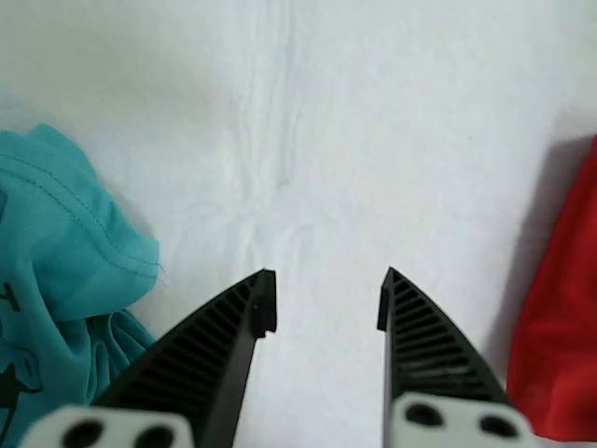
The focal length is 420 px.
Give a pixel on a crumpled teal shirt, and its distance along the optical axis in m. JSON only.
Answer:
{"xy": [55, 280], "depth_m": 0.182}

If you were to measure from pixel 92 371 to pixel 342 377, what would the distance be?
13.0 centimetres

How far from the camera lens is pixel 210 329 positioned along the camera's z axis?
0.104 metres

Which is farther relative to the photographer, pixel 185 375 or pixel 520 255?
pixel 520 255

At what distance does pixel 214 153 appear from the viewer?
202 mm

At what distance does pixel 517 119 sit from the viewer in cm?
19.8

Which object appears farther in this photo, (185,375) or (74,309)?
(74,309)

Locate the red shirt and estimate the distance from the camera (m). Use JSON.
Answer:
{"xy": [565, 356], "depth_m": 0.232}

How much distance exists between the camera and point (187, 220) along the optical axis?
0.696 feet

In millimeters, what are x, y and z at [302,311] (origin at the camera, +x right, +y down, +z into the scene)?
(2, 47, 227)

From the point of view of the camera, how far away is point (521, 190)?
208mm

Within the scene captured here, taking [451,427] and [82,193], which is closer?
[451,427]

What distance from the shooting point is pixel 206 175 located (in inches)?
8.09

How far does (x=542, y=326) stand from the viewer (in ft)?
0.751

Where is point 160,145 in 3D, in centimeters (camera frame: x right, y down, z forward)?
(-6.6, -3.8, 20.1)

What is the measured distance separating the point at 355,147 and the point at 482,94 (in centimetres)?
6.2

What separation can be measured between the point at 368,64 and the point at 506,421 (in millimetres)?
159

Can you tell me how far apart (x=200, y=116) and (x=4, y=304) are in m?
0.116

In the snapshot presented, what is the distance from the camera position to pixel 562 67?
191 millimetres
